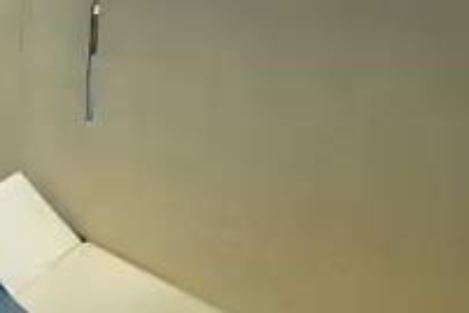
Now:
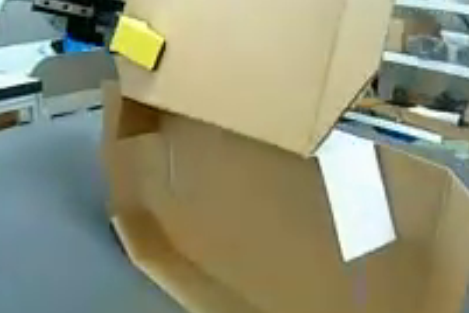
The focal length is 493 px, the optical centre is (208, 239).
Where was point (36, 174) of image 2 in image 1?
out of view
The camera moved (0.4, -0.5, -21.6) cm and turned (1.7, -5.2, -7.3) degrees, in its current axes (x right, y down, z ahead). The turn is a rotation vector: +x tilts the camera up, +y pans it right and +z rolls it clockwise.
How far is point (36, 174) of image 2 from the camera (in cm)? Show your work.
Match in image 1: out of view, so can't triangulate
Depth ≈ 58.5 cm
